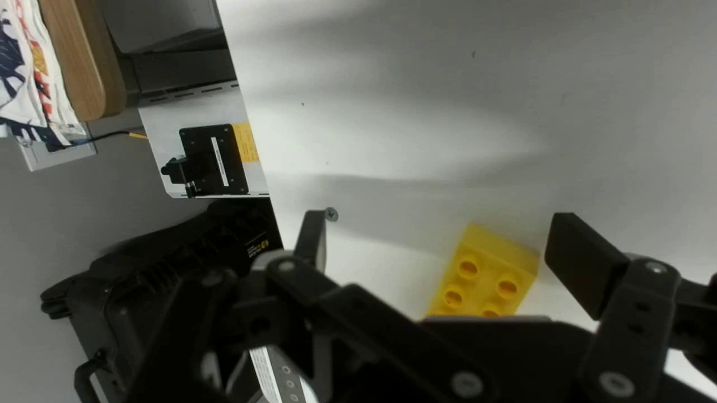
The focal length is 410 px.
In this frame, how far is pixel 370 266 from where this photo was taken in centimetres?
21.2

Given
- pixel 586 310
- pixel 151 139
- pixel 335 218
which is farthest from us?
pixel 151 139

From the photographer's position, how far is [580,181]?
0.16 meters

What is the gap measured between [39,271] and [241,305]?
1.06 m

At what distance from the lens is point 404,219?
0.19m

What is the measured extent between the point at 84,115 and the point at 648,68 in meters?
0.45

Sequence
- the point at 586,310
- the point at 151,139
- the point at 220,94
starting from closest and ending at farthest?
the point at 586,310 → the point at 220,94 → the point at 151,139

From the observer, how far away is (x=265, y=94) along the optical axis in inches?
7.95

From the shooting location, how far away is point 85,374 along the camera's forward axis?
0.90 meters

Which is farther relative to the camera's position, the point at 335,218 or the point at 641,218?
the point at 335,218

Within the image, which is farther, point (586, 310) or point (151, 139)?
point (151, 139)

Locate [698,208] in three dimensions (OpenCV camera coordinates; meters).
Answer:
(0.118, 0.002, 0.143)

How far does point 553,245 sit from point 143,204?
1145 mm

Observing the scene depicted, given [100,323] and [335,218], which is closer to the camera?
[335,218]

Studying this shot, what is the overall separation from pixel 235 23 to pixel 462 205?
13.6cm

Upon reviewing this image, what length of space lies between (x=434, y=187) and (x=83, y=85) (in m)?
0.37

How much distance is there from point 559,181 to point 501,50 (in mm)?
54

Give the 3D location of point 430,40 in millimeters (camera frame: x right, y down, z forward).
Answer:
(28, -64, 161)

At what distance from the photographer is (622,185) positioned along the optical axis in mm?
150

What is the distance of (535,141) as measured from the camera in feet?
0.52

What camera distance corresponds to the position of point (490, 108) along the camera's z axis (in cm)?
16.0

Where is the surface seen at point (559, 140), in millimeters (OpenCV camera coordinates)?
(75, -24, 154)

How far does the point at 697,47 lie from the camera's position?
5.05 inches
